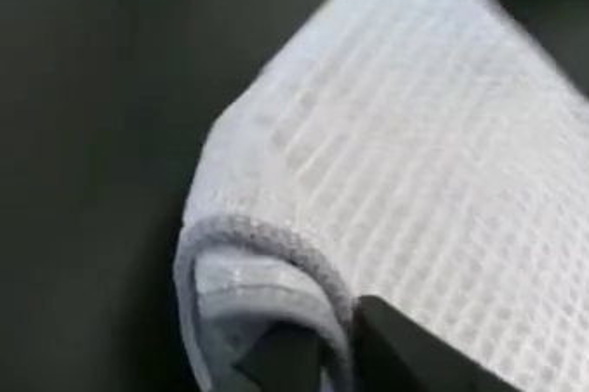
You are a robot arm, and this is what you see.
Prompt: vertical offset, wrist-cam image, gripper line to the white towel at column 419, row 177
Report lengths in m. Just the number. Positive means down.
Response: -0.004

Prompt: What's the distance from my viewpoint to the white towel at column 419, row 177, in m? Just the number.
Response: 0.187

Prompt: Can you confirm the white towel at column 419, row 177 lies to the right of the end effector? Write 1 for yes and 0 for no.
Response: 1

